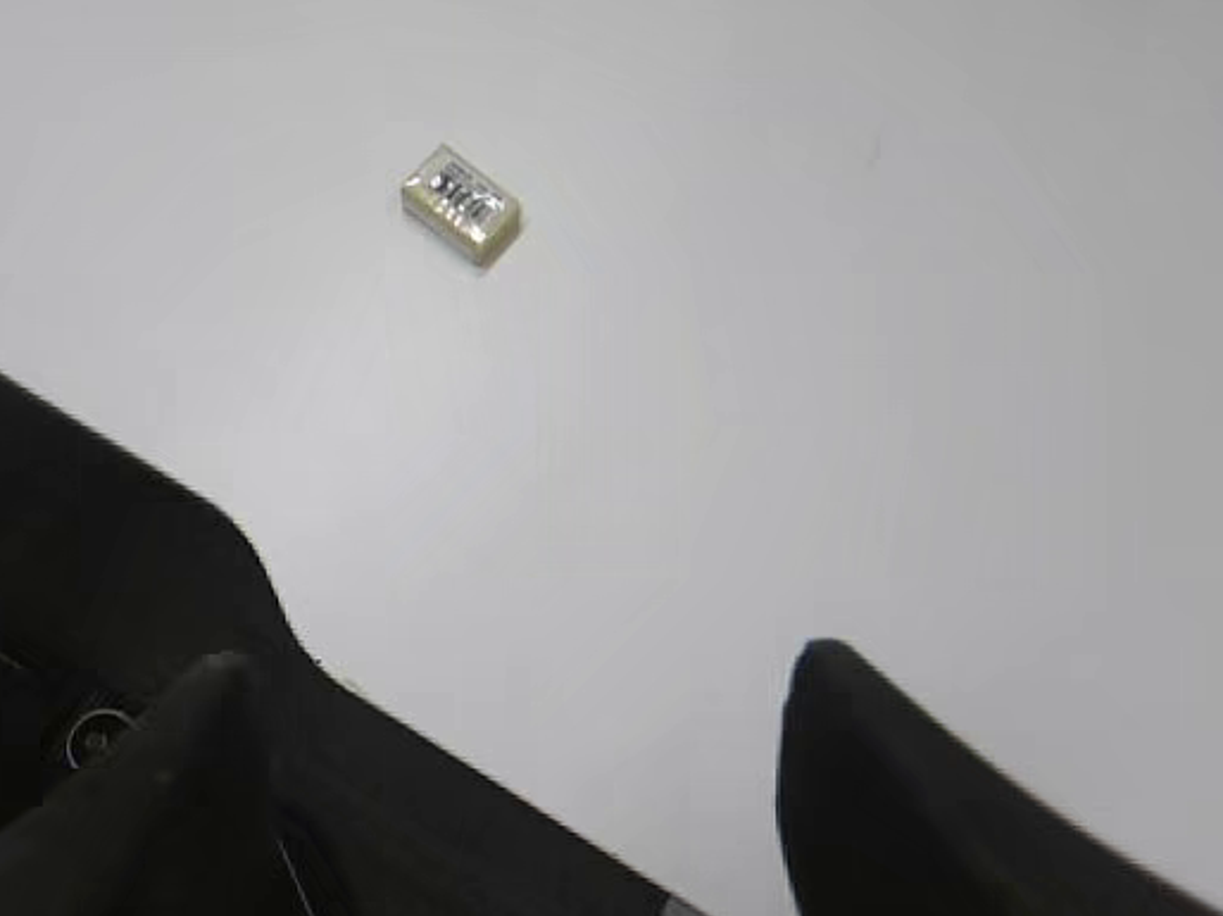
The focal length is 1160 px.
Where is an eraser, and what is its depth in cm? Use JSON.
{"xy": [460, 201], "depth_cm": 35.1}
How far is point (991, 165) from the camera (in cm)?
37.7
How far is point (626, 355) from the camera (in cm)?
35.3
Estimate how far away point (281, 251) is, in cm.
35.6
